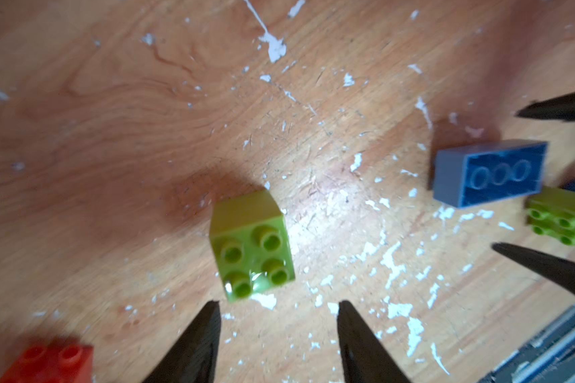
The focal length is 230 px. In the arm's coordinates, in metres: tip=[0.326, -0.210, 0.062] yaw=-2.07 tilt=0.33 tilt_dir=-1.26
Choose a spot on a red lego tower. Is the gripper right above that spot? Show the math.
Red lego tower: at (50, 369)
Spot straight below the gripper: (259, 254)
Error right in the image ≈ -0.109 m
Error up in the image ≈ -0.040 m
Image right, in the arm's axes = (cos(yaw), sin(yaw)) = (cos(-2.07), sin(-2.07)) = (-0.479, -0.878)
Image up, in the arm's axes = (-sin(yaw), cos(yaw)) = (0.878, -0.479)
Move = error right × image right + error up × image up = -0.109 × (-0.479, -0.878) + (-0.040) × (0.878, -0.479) = (0.017, 0.115) m
Target = tip + move = (0.326, -0.210) + (0.017, 0.115) = (0.343, -0.095) m
Distance to move = √(0.017² + 0.115²) = 0.116 m
Lined up (within 0.02 m)? 0.116 ≥ 0.02, so no
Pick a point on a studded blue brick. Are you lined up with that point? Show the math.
Studded blue brick: at (492, 172)
Spot straight below the gripper: (259, 254)
Error right in the image ≈ 0.141 m
Error up in the image ≈ 0.045 m
Image right, in the arm's axes = (cos(yaw), sin(yaw)) = (cos(-2.07), sin(-2.07)) = (-0.479, -0.878)
Image up, in the arm's axes = (-sin(yaw), cos(yaw)) = (0.878, -0.479)
Move = error right × image right + error up × image up = 0.141 × (-0.479, -0.878) + 0.045 × (0.878, -0.479) = (-0.028, -0.145) m
Target = tip + move = (0.326, -0.210) + (-0.028, -0.145) = (0.298, -0.355) m
Distance to move = √((-0.028)² + (-0.145)²) = 0.148 m
Lined up (within 0.02 m)? 0.148 ≥ 0.02, so no
